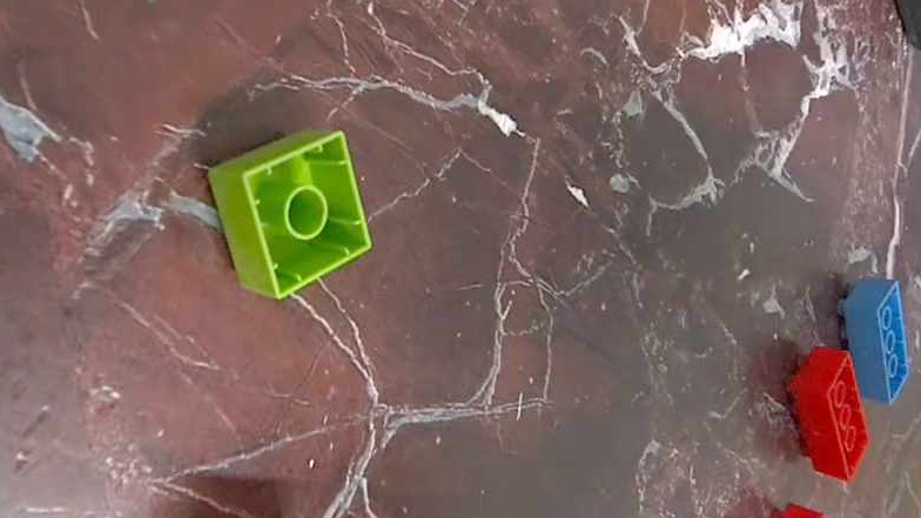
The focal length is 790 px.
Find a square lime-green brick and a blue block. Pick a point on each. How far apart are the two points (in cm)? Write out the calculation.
Square lime-green brick: pixel (288, 199), depth ≈ 20.1 cm
Blue block: pixel (875, 301), depth ≈ 46.4 cm
Gap across the image ≈ 31.8 cm
Depth gap = 46.4 − 20.1 = 26.3 cm
Total distance = √(gap across the image² + depth gap²) = √(31.8² + 26.3²) = 41.3 cm
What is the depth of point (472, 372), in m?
0.278
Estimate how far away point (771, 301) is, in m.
0.423
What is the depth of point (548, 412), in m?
0.306
